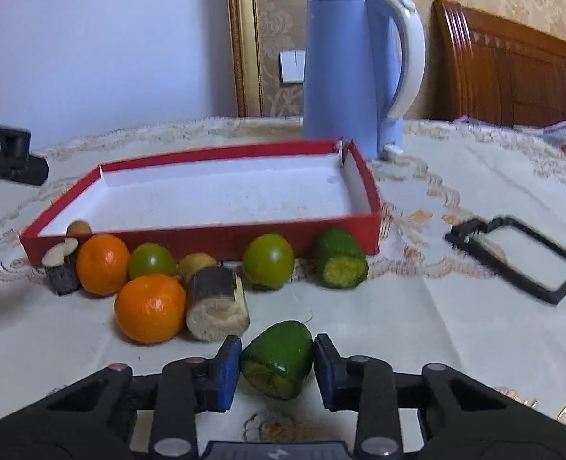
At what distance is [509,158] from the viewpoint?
0.48m

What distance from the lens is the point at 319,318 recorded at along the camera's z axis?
20.7cm

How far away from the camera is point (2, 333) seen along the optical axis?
19.5 cm

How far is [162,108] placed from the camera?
3.313 ft

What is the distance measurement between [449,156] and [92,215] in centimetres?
48.9

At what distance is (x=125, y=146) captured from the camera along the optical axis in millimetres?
604

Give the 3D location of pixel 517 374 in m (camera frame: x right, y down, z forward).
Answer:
(0.132, 0.077, 0.152)

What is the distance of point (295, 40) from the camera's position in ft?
2.92

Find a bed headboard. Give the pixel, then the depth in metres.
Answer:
(539, 83), 0.945 metres

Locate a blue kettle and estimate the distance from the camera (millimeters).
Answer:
(351,68), 413 millimeters

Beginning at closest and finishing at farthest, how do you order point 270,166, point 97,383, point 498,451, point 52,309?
point 498,451 → point 97,383 → point 52,309 → point 270,166

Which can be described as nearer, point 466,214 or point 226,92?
point 466,214

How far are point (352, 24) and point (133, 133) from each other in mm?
536

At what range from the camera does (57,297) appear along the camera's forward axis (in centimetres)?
23.4

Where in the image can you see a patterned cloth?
(469, 346)

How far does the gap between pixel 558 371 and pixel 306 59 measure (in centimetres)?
46.5

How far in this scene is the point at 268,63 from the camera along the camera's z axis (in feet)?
2.99

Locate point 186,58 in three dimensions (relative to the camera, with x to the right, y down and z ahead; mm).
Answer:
(-287, -525, 952)

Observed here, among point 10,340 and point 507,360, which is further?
point 10,340

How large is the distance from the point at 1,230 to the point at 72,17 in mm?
881
